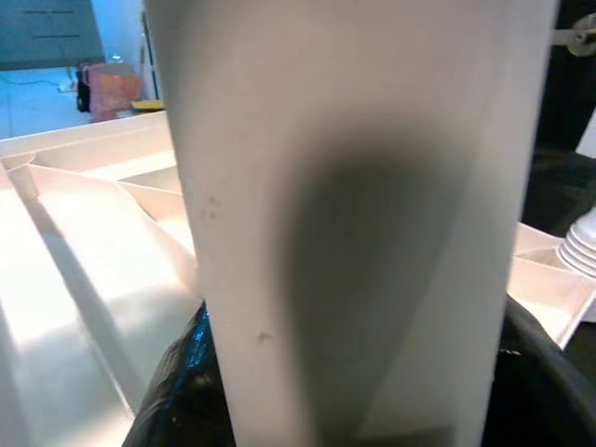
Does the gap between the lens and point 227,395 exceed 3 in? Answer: No.
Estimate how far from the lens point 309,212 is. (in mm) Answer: Approx. 52 mm.
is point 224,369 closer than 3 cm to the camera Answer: No.
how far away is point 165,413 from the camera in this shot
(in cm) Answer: Approx. 5.5 cm.
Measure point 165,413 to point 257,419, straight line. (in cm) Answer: Approx. 1.4 cm.
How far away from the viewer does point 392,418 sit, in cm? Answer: Approx. 5.5 cm.
